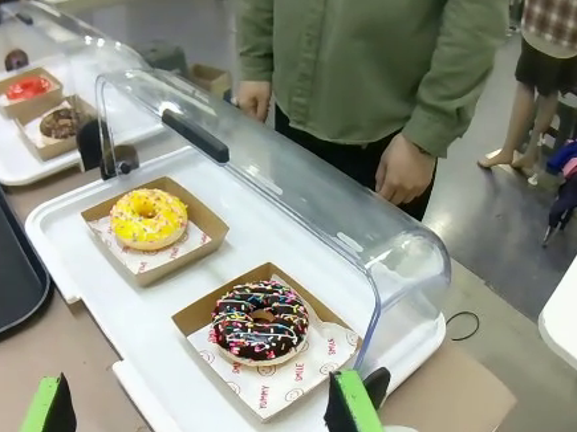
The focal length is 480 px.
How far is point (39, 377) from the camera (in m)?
0.440
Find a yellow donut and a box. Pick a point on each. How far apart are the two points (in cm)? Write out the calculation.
Yellow donut: at (147, 219), depth: about 57.5 cm
Box: at (151, 265), depth: about 54.3 cm
Gap across the image: about 5.5 cm
Depth gap = 57.5 - 54.3 = 3.2 cm
Distance = sqrt(gap across the image^2 + depth gap^2) = sqrt(5.5^2 + 3.2^2) = 6.4 cm
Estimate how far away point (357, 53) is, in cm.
58.4
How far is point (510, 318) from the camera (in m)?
1.336
